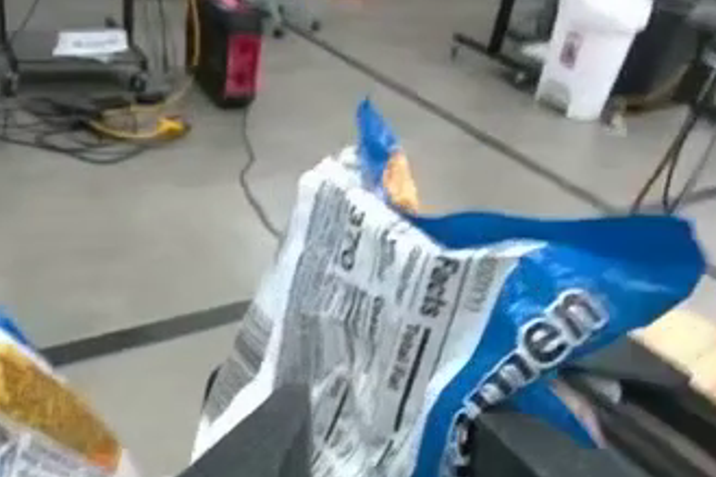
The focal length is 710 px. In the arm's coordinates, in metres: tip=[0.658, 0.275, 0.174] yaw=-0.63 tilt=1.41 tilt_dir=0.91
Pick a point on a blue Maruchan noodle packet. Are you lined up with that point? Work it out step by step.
Blue Maruchan noodle packet: pixel (423, 314)
Where the gripper would land if lowered straight down: (384, 412)
Gap right in the image ≈ 0.003 m
Gap up in the image ≈ 0.003 m
Image right, in the arm's axes = (cos(yaw), sin(yaw)) = (cos(-0.63), sin(-0.63)) = (0.808, -0.589)
Image up, in the arm's axes = (-sin(yaw), cos(yaw)) = (0.589, 0.808)
Move = gap right × image right + gap up × image up = 0.003 × (0.808, -0.589) + 0.003 × (0.589, 0.808) = (0.004, 0.001) m
New position = tip + move = (0.658, 0.275) + (0.004, 0.001) = (0.662, 0.276) m
Length of the move = √(0.004² + 0.001²) = 0.004 m
Lined up (within 0.02 m)? 0.004 < 0.02, so yes
